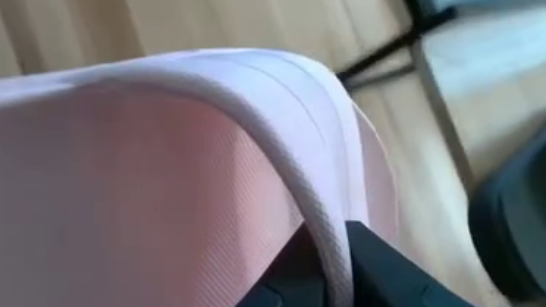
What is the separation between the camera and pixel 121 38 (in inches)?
14.45

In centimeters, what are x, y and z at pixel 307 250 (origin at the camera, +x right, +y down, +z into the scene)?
(0.6, 1.8, 8.7)

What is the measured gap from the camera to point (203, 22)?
40.8cm

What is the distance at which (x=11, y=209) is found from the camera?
118mm

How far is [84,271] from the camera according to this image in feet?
0.43

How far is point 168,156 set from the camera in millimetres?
133

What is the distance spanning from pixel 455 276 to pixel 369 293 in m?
0.46

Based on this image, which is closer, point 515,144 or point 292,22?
point 515,144

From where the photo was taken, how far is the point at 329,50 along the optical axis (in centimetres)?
47.2

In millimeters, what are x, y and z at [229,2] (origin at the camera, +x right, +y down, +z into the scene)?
(-38, -134, 427)

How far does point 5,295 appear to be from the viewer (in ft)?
0.40

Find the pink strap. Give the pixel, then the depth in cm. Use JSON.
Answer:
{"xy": [304, 191], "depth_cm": 8.2}

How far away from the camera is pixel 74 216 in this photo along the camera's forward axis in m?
0.13

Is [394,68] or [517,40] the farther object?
[394,68]

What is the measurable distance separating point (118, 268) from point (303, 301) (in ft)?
0.27

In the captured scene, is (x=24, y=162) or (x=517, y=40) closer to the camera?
(x=24, y=162)

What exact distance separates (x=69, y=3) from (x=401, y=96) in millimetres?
329

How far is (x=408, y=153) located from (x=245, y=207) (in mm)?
379
